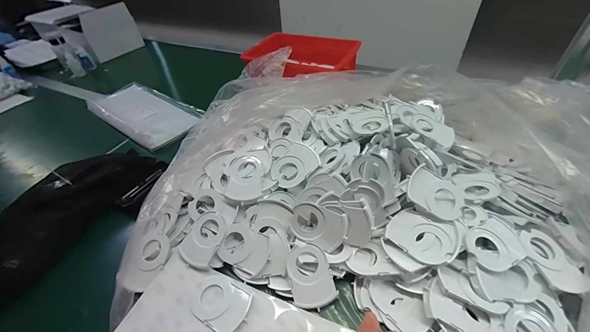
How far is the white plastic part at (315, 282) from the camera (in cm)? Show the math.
Edges: (304, 244), (318, 308)
True size ≈ 8.5 cm
Size in the image = √((318 − 304)² + (308 − 244)²) = 66 px
Focal length ≈ 260 px
Distance from the camera = focal length × true size / size in the image = 260 × 8.5 / 66 = 33.5 cm
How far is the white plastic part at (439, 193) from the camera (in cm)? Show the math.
Edges: (408, 181), (461, 210)
True size ≈ 8.0 cm
Size in the image = √((461 − 408)² + (210 − 181)²) = 60 px
Distance from the camera = focal length × true size / size in the image = 260 × 8.0 / 60 = 34.7 cm
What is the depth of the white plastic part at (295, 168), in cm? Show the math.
Edges: (314, 150), (278, 186)
True size ≈ 7.9 cm
Size in the image = √((314 − 278)² + (186 − 150)²) = 51 px
Distance from the camera = focal length × true size / size in the image = 260 × 7.9 / 51 = 40.3 cm
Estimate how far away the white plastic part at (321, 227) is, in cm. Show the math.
Edges: (290, 217), (344, 238)
True size ≈ 7.8 cm
Size in the image = √((344 − 290)² + (238 − 217)²) = 58 px
Distance from the camera = focal length × true size / size in the image = 260 × 7.8 / 58 = 35.0 cm
